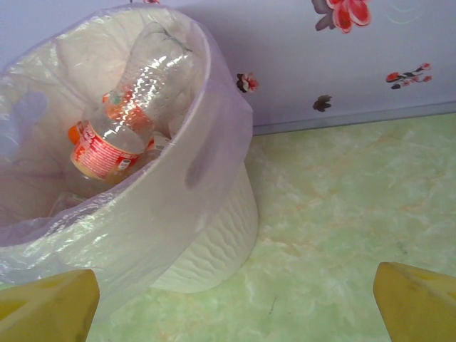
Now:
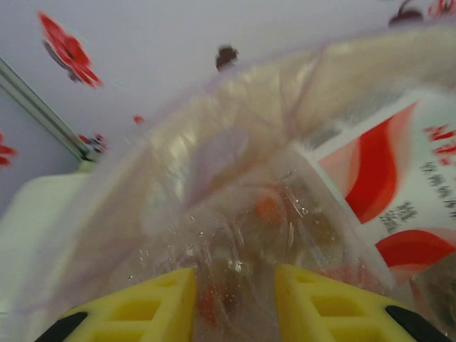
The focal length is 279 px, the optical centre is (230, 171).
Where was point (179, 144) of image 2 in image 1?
out of view
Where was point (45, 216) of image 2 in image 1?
out of view
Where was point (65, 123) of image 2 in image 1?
out of view
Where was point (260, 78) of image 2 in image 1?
[27, 60]
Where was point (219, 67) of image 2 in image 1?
hidden
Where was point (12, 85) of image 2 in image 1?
out of view
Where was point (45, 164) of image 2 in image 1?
out of view
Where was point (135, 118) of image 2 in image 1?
hidden
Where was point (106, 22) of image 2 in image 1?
out of view
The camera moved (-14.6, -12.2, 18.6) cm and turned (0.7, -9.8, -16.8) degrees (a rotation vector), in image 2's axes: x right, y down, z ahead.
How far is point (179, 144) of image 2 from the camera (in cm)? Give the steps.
Same point in image 1: out of view, so can't triangulate
Estimated depth: about 13.9 cm
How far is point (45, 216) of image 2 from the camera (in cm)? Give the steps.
Same point in image 1: out of view, so can't triangulate
Estimated depth: about 42.7 cm
